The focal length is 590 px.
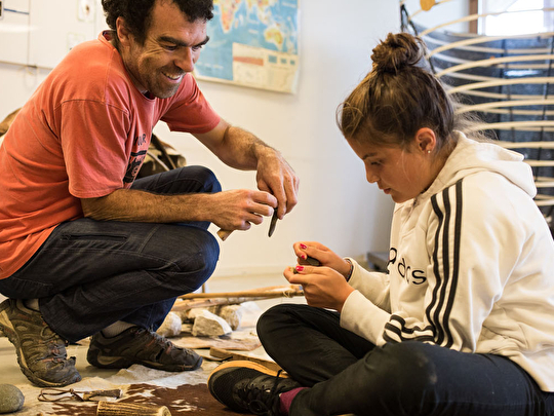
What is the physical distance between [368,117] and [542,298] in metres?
0.50

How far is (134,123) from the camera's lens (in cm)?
168

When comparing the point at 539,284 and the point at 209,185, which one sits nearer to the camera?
the point at 539,284

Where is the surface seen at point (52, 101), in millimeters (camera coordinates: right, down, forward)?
(-604, -287, 1605)

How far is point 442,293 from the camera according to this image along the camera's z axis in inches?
41.8

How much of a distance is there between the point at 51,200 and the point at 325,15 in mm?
3100

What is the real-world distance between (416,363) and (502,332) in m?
0.25

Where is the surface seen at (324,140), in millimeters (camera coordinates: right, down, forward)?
(350, -497, 4335)

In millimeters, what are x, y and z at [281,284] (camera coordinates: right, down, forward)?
(28, 463, 3599)

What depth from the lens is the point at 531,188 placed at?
1.22 m

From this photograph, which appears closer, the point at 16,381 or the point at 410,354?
the point at 410,354

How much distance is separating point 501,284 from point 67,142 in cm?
112

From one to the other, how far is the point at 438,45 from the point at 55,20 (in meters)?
2.55

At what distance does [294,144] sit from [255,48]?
71cm

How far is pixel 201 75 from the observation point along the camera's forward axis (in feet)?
12.2

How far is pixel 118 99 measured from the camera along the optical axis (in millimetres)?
1595

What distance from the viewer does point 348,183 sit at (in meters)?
4.45

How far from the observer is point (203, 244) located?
5.62 feet

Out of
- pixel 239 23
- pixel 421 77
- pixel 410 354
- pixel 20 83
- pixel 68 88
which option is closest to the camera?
pixel 410 354

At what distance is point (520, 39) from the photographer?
4.20 m

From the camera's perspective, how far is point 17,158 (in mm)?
1661

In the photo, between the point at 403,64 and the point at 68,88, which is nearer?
the point at 403,64

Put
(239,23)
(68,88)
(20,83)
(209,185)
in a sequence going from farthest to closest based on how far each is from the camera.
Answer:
(239,23), (20,83), (209,185), (68,88)
